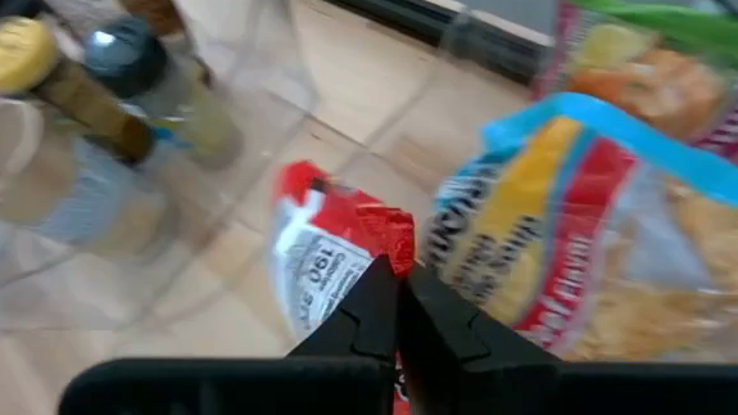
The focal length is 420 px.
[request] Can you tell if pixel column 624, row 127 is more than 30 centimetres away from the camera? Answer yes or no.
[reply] No.
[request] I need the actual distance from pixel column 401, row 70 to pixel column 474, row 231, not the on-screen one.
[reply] Around 18.6 centimetres.
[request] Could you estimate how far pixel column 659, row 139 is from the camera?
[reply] Around 13.5 centimetres.
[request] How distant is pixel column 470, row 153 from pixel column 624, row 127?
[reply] Around 13.6 centimetres.
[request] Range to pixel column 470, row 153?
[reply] Around 27.2 centimetres.
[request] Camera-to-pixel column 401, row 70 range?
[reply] Around 31.1 centimetres.
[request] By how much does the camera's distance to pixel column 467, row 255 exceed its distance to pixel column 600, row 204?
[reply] Around 3.1 centimetres.
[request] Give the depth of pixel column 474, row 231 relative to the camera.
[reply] Around 16.3 centimetres.
